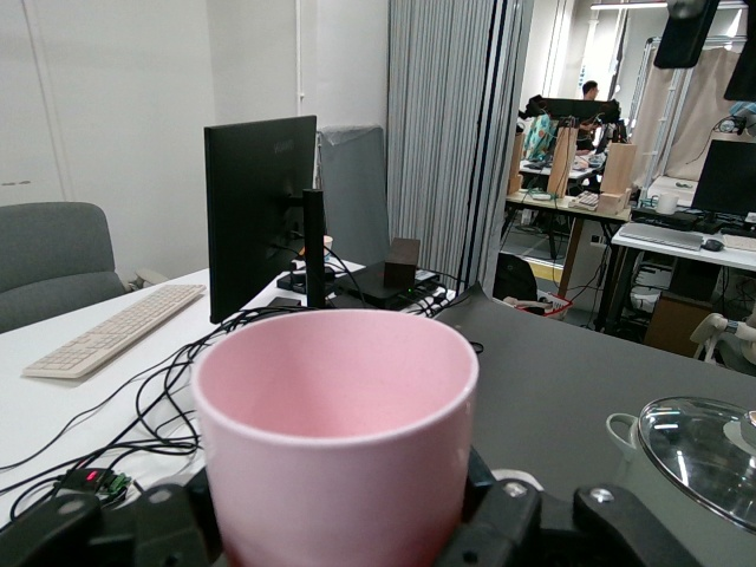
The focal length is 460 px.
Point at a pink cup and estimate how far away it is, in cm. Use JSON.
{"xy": [337, 412], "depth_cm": 15.2}
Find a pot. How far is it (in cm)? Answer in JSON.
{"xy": [689, 449], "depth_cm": 53.7}
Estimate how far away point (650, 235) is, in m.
2.079
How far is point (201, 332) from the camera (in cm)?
103.8
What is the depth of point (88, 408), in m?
0.778
